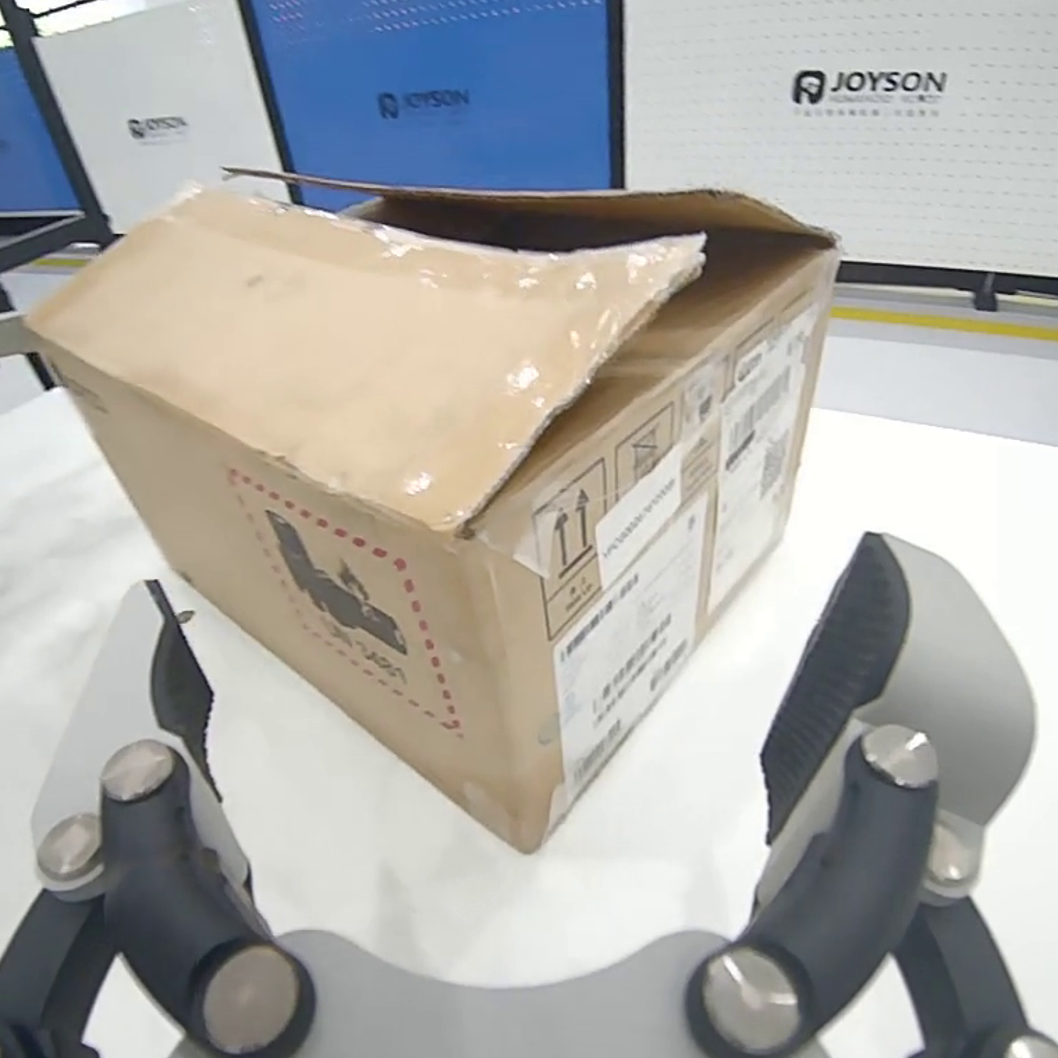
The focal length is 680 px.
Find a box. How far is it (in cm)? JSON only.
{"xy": [475, 453], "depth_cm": 17.9}
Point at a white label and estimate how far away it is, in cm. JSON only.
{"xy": [624, 648], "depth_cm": 26.7}
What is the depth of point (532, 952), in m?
0.243
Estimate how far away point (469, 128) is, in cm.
243.0
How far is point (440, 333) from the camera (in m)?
0.214
